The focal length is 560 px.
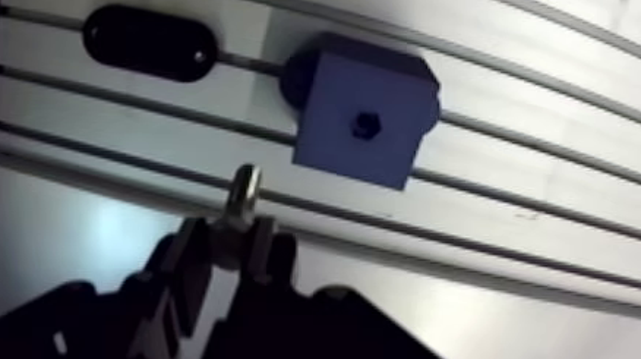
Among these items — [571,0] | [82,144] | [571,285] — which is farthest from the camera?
[571,285]

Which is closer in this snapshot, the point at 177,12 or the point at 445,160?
the point at 177,12

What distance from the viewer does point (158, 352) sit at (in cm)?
12.3

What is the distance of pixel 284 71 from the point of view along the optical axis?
0.393 metres

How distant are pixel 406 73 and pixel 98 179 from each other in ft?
0.873

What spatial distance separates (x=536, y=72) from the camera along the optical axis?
0.400 meters

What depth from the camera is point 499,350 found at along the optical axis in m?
0.496

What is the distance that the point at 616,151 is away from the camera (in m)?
0.417

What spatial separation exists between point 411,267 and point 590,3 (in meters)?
0.256

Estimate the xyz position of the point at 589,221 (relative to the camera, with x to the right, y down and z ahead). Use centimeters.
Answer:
(23.5, 3.7, 45.1)

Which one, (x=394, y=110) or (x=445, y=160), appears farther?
(x=445, y=160)

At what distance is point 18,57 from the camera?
0.396 meters

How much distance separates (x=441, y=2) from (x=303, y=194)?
0.593 ft

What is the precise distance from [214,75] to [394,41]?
0.435 feet

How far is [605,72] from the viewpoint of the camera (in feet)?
1.278

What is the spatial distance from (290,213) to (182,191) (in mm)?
90

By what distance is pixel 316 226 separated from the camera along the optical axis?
1.495ft

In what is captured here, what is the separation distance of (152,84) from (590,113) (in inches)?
13.36

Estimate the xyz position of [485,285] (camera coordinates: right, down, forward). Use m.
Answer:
(0.143, 0.091, 0.467)

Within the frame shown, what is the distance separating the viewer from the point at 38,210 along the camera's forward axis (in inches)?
17.34

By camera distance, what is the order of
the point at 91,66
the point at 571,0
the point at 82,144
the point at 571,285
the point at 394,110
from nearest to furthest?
1. the point at 394,110
2. the point at 571,0
3. the point at 91,66
4. the point at 82,144
5. the point at 571,285

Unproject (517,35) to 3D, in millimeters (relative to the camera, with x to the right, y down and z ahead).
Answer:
(143, -105, 382)

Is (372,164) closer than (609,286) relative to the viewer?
Yes
